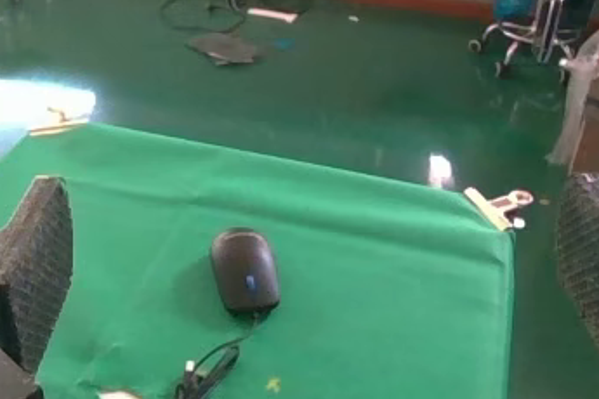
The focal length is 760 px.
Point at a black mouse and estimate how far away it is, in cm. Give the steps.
Location: (243, 271)
Opposite edges: (235, 230), (256, 319)
Apparent size = √((256 - 235)² + (319 - 230)²) = 91 px
True size ≈ 8.4 cm
Depth = focal length · true size / apparent size = 760 · 8.4 / 91 = 70.2 cm
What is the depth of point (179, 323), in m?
0.66
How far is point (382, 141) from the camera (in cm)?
223.7
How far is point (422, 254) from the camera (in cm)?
75.5
